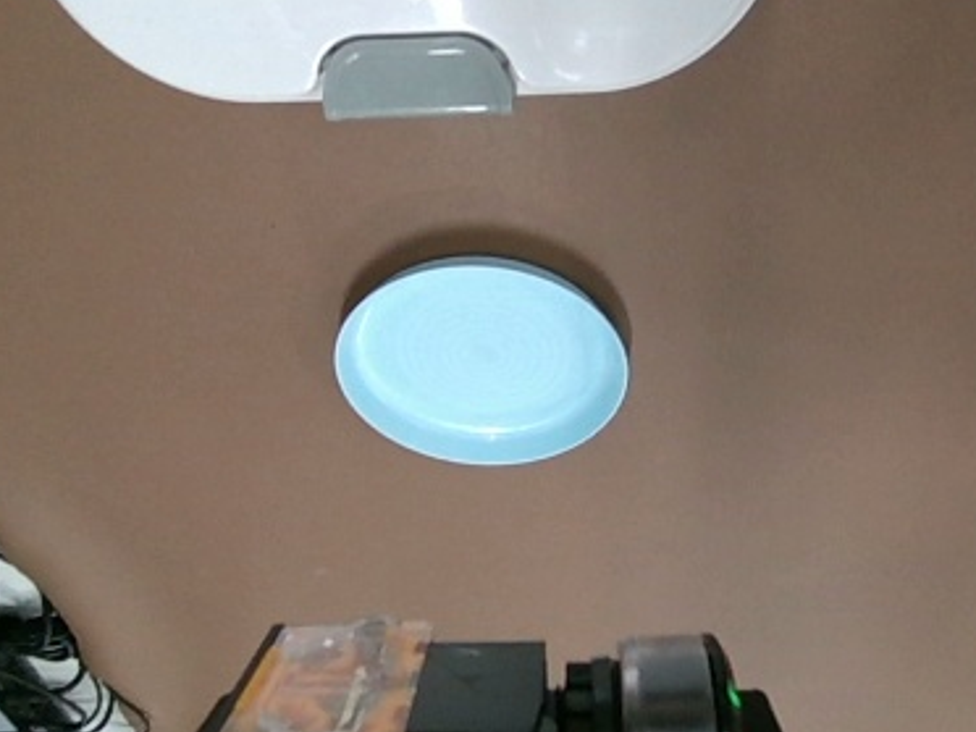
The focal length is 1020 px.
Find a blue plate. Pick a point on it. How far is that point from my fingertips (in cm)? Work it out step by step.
Where the fingertips would meet: at (492, 728), depth ≈ 16.4 cm
Blue plate: at (476, 360), depth ≈ 66.4 cm
Ahead = object depth - fingertip depth = 66.4 - 16.4 = 50.0 cm
Right of the fingertips ≈ -4.3 cm
Down from the fingertips ≈ -5.8 cm
Straight-line distance = sqrt(ahead^2 + right^2 + down^2) = sqrt(50.0^2 + (-4.3)^2 + (-5.8)^2) = 50.5 cm
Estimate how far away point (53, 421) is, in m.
0.728
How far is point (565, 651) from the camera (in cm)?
96.0
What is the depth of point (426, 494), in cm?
78.2
